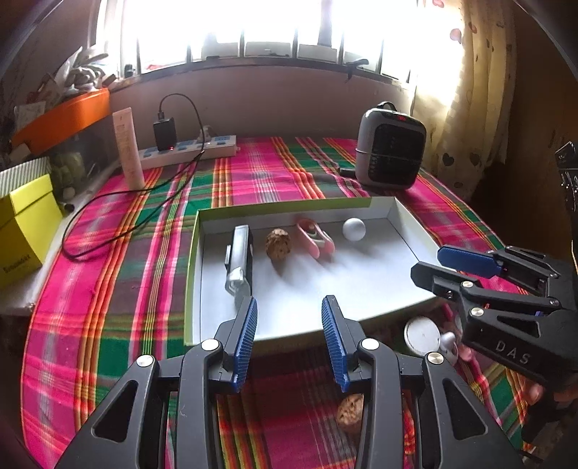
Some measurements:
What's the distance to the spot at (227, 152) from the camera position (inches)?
16.0 in
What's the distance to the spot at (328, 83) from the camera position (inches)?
19.5 in
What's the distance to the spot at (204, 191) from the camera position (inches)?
12.2 in
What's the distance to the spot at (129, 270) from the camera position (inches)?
7.8 in
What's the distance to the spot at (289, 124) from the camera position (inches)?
21.8 in
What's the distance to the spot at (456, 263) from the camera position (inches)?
5.6 in
